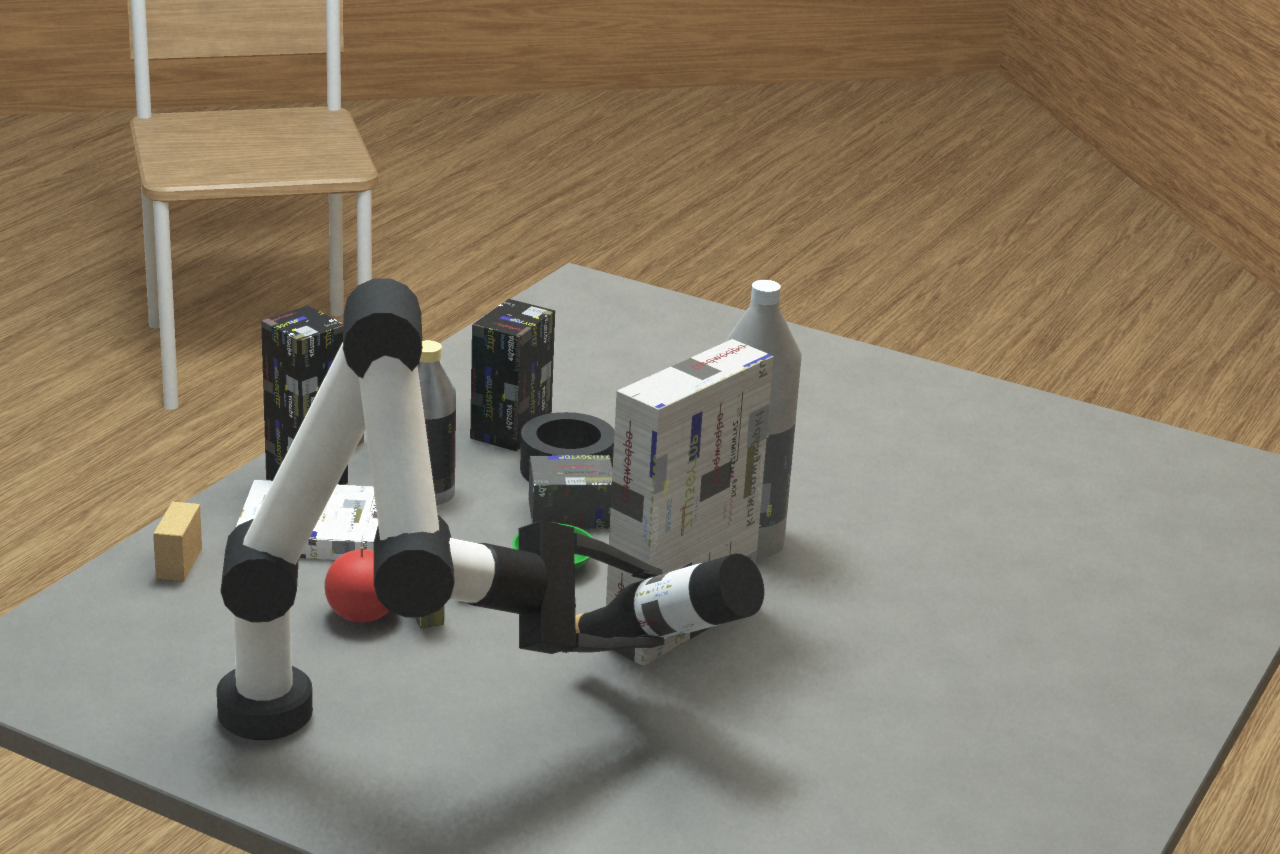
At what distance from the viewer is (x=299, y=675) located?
2.16 meters

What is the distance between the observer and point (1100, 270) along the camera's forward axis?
16.999 ft

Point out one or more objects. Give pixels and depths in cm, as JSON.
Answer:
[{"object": "bottle", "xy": [680, 601], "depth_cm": 208.2}]

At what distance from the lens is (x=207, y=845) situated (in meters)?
3.15

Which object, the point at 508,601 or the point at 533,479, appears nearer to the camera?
the point at 508,601

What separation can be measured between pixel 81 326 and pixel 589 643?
9.316ft

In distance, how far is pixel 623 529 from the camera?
7.273ft

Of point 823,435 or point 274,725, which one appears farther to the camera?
point 823,435

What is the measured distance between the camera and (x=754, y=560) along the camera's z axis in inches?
92.71

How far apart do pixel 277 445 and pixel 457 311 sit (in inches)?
89.90

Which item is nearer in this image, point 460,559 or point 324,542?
point 460,559

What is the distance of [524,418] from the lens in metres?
2.66

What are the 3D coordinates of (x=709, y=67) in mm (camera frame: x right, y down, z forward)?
(193, -1001, 6202)

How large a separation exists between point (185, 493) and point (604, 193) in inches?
68.73

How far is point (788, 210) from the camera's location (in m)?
5.42

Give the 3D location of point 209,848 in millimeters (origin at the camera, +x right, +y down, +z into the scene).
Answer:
(-607, 594, 3141)

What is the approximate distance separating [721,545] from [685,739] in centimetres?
23.2

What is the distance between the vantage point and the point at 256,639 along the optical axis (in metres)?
2.08
